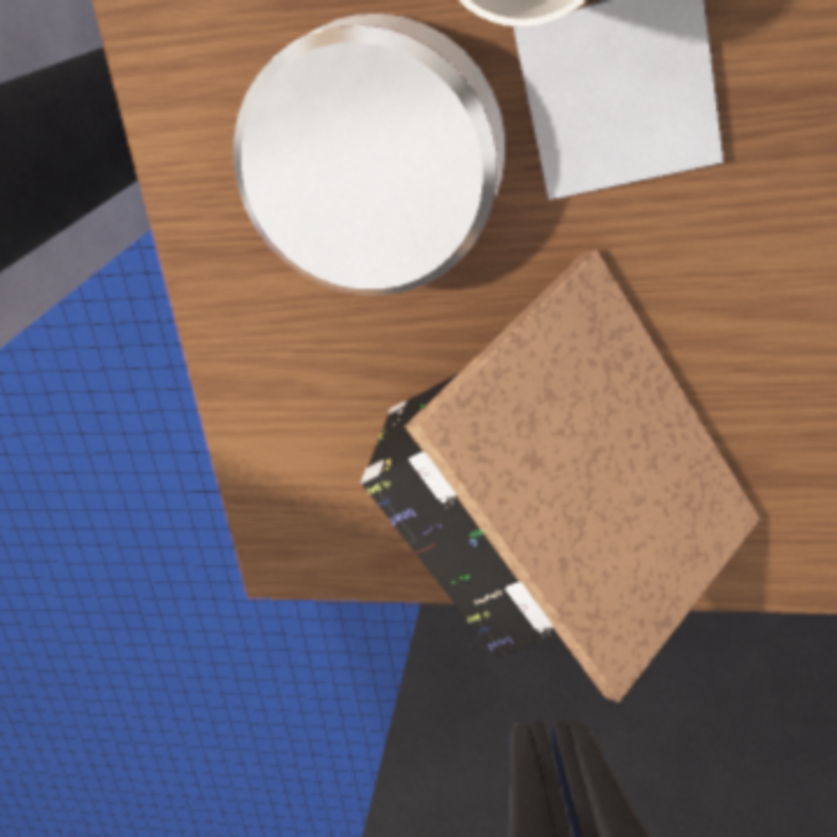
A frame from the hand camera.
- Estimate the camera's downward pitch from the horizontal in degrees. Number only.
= 59
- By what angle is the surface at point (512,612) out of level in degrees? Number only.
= 0
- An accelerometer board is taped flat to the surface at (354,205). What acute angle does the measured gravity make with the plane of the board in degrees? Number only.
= 90
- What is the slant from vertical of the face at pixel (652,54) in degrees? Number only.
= 90
